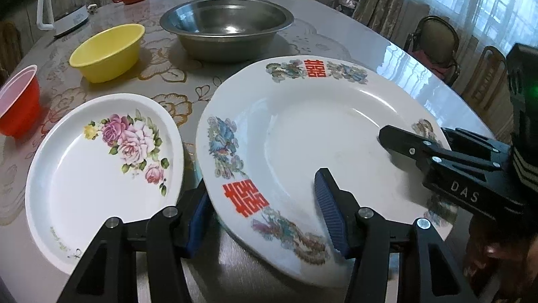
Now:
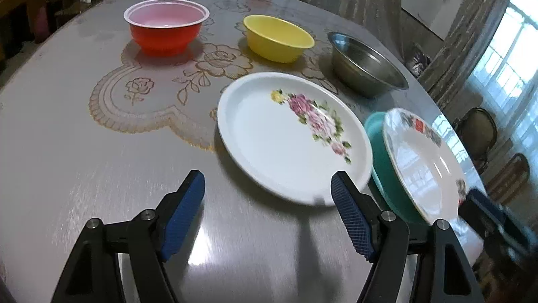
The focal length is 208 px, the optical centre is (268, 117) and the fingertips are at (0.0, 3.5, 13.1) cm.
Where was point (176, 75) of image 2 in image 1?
[28, 151]
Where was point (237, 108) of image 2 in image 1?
[51, 168]
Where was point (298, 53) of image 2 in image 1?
[134, 54]
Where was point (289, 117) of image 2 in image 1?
[102, 152]
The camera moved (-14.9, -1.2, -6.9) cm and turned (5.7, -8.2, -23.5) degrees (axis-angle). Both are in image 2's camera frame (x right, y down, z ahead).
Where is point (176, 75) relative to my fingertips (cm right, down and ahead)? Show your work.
Same point in image 1: (28, 151)
Lens distortion: too large to triangulate
Depth by eye ~ 22.2 cm
Right of the camera ~ -10.8 cm
Down from the camera ~ -4.9 cm
Offset = (right, down, depth) - fingertips = (-10.8, -4.9, 22.2) - (0.0, 3.5, 13.1) = (-10.8, -8.4, 9.1) cm
Between the fingers? no
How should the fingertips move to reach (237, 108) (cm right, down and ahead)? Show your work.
Same point in image 1: (51, 168)
Lens distortion: too large to triangulate
Depth by eye ~ 19.1 cm
Right of the camera = (x - centre x) * depth / focal length = (237 - 268) * 19.1 / 208 = -2.8 cm
Down from the camera = (y - centre y) * depth / focal length = (108 - 117) * 19.1 / 208 = -0.8 cm
Offset = (right, down, depth) - fingertips = (-2.8, -0.8, 19.1) - (0.0, 3.5, 13.1) = (-2.8, -4.3, 6.0) cm
Between the fingers? no
